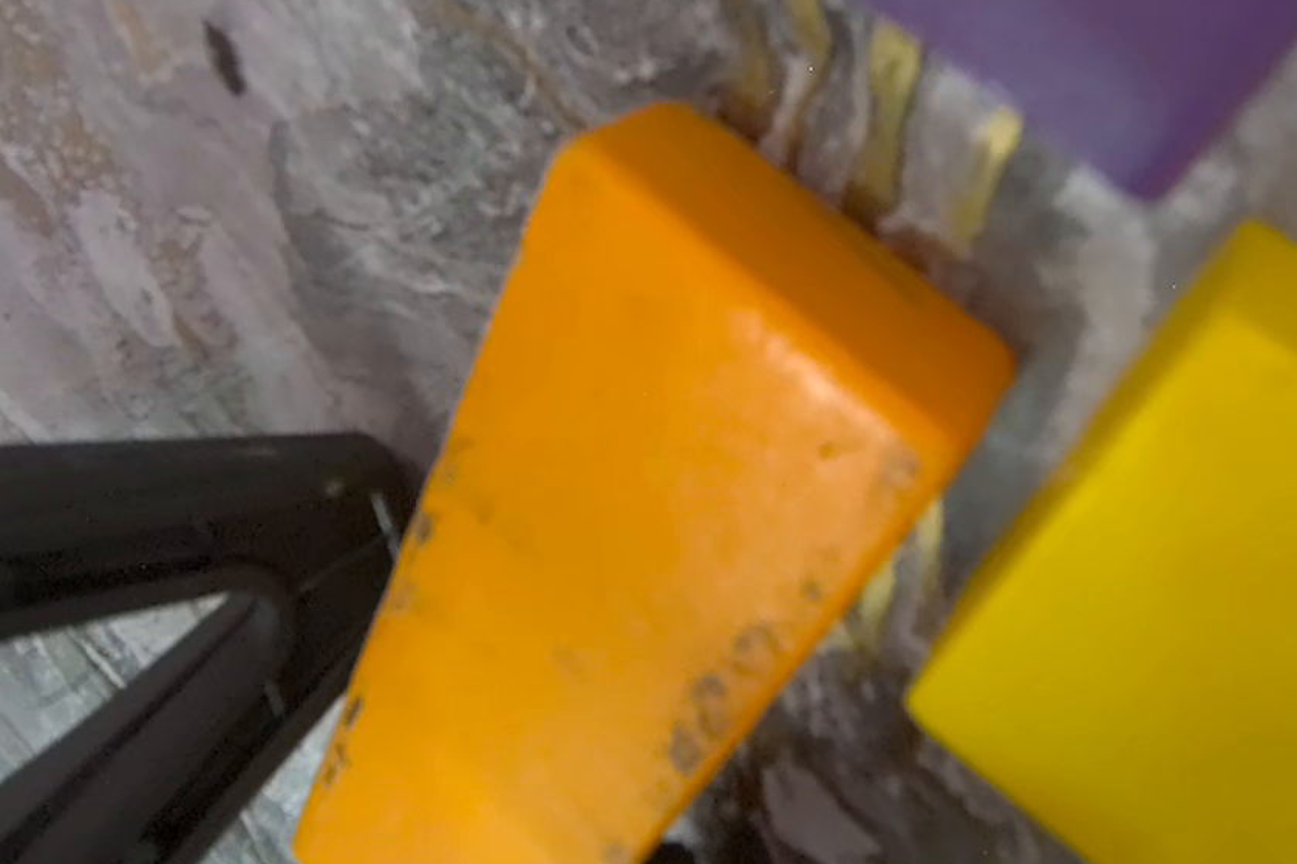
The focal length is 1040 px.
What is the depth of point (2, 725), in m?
0.182
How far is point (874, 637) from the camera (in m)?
0.080
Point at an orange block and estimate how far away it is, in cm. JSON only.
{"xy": [656, 555], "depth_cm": 6.7}
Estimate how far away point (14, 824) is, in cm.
9.0
